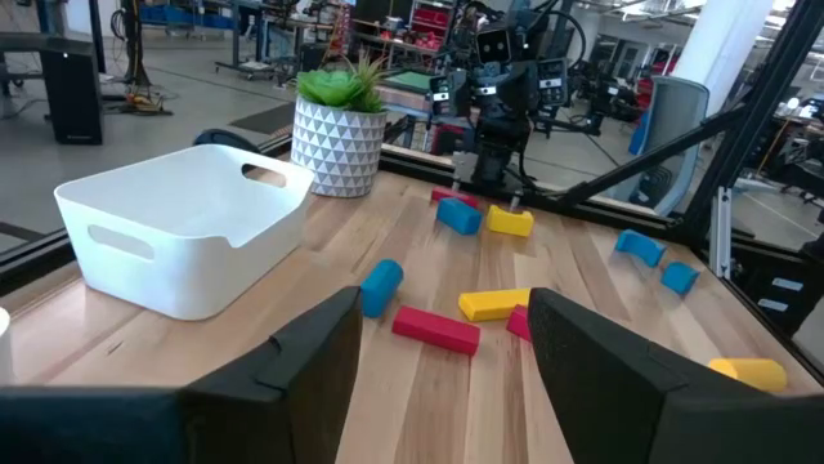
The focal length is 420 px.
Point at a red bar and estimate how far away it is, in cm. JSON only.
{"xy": [419, 324], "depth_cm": 36.7}
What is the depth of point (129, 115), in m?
3.483
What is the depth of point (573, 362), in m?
0.084
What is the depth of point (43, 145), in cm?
269.1
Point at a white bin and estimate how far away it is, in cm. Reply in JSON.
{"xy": [196, 251], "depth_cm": 30.0}
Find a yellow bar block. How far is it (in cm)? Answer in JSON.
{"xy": [507, 223], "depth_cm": 61.1}
